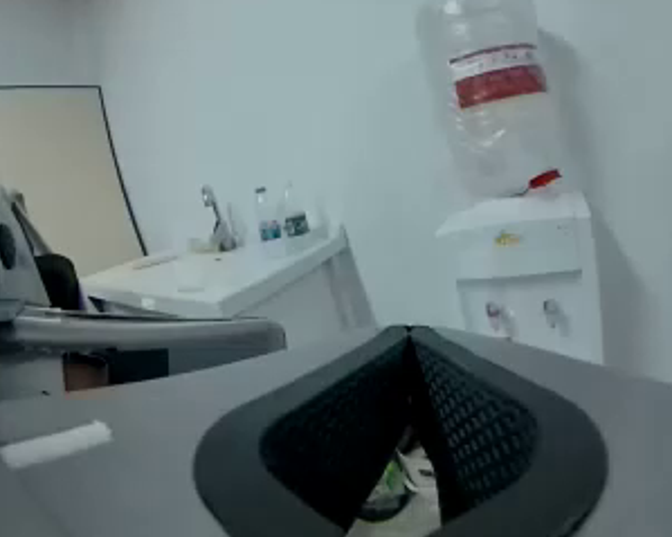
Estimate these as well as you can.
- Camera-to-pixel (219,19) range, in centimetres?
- The estimated depth of pixel (219,19) from the camera is 99.1 centimeters.
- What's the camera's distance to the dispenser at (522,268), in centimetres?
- The dispenser at (522,268) has a depth from the camera of 56.1 centimeters.
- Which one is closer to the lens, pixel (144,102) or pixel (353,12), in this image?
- Depth-wise, of pixel (144,102) and pixel (353,12), the nearer is pixel (353,12).
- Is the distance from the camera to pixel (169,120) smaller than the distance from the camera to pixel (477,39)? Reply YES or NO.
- NO
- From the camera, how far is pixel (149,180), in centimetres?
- Looking through the camera, pixel (149,180) is about 154.0 centimeters away.
